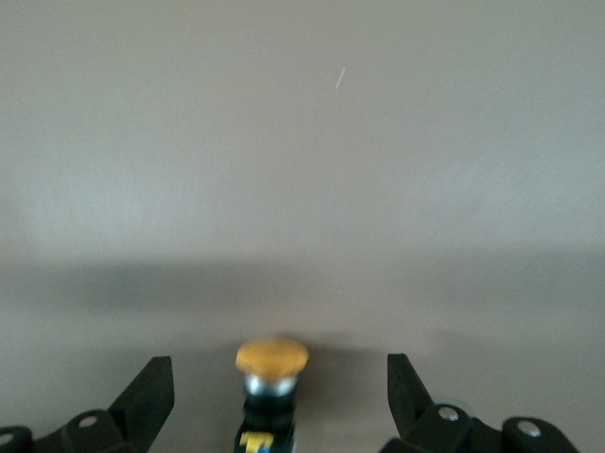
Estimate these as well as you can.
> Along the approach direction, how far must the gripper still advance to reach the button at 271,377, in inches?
about 1.0 in
